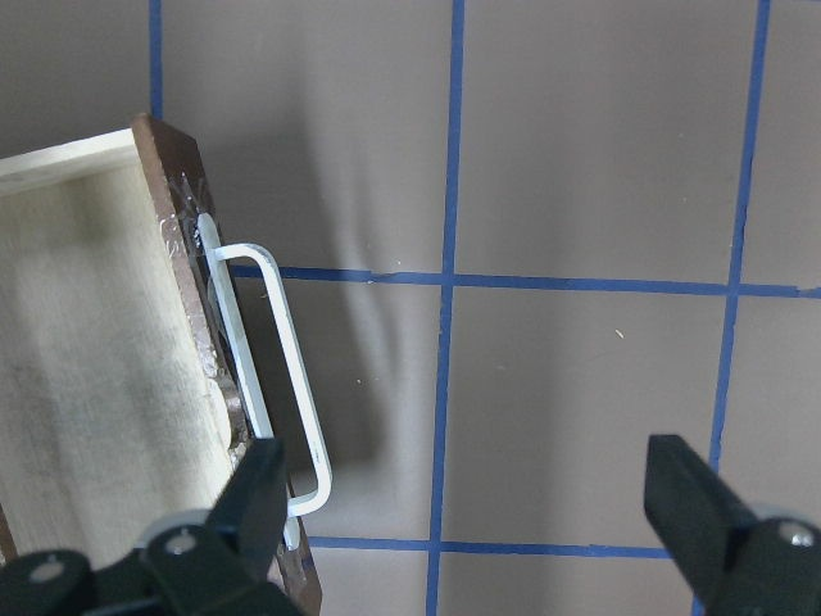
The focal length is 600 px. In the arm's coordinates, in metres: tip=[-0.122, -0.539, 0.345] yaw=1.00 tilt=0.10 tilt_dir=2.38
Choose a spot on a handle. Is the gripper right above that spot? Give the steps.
Handle: at (298, 366)
Going straight down, the gripper lands at: (436, 307)
Error right in the picture ~ -0.094 m
Error up in the picture ~ -0.025 m
Picture right, in the arm's axes = (cos(yaw), sin(yaw)) = (cos(1.00), sin(1.00)) = (0.540, 0.841)
Picture up, in the arm's axes = (-sin(yaw), cos(yaw)) = (-0.841, 0.540)
Move = error right * picture right + error up * picture up = -0.094 * (0.540, 0.841) + (-0.025) * (-0.841, 0.540) = (-0.030, -0.093) m
New position = tip + move = (-0.122, -0.539) + (-0.030, -0.093) = (-0.152, -0.632) m
Distance to move = sqrt((-0.030)**2 + (-0.093)**2) = 0.098 m
Lined up (within 0.02 m)? 0.098 >= 0.02, so no
